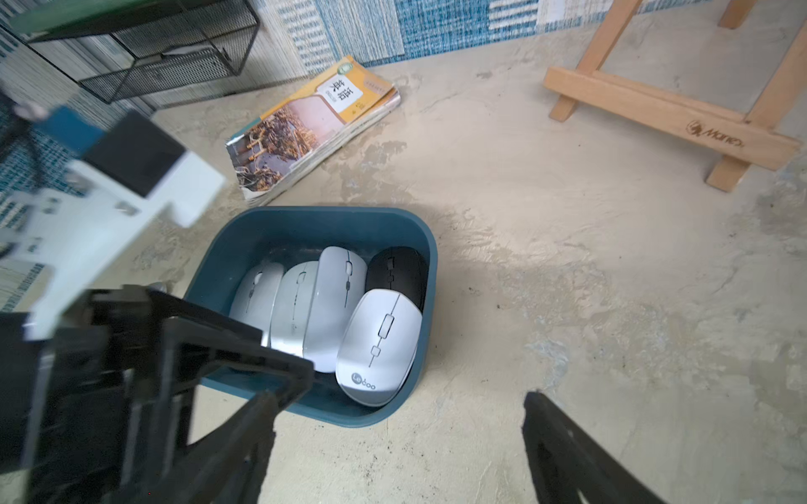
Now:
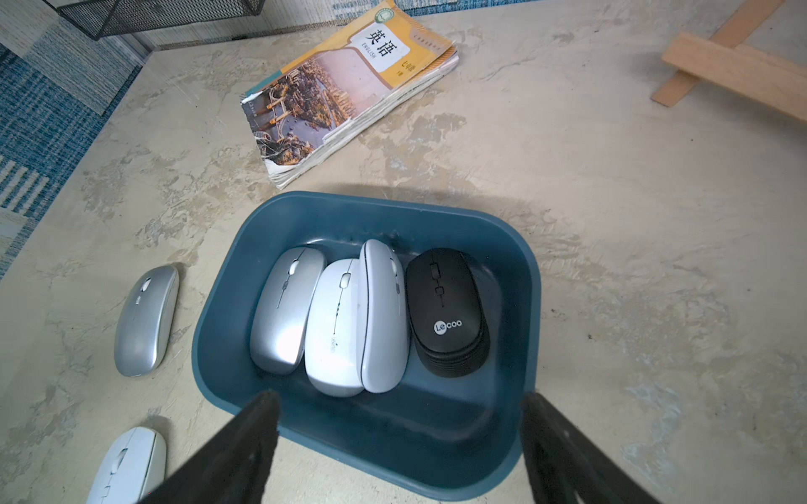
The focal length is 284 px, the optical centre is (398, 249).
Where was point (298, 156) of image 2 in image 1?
[269, 183]
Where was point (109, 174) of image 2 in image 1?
hidden
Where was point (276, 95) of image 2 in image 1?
[255, 136]
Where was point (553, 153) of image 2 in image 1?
[474, 164]
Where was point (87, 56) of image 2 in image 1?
[101, 118]
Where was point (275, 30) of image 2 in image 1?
[259, 86]
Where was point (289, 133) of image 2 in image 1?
[264, 166]
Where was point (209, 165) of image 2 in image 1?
hidden
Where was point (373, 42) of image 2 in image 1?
[335, 89]
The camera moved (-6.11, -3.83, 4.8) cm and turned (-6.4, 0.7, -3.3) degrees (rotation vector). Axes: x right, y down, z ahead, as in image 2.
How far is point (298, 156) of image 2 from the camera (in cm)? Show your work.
Same point in image 1: (269, 183)
Lens distortion: small
Corrected for the turn = (269, 183) rotated by (6.4, -0.7, 3.3) degrees = (265, 140)
Shift in x = 265 − 298 = -33 px
Pixels from centre = 265 − 398 = -133 px
Depth = (focal length × move right − pixels from centre × move ahead) ÷ shift = (284 × (-6.11) − (-133) × 4.8) ÷ (-33) = (-1735.24 − (-638.4)) ÷ (-33) = -1096.84 ÷ (-33) = 33.2 cm
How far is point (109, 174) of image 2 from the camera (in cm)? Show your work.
Same point in image 1: hidden, so can't triangulate
Depth by eye ≈ 45.4 cm
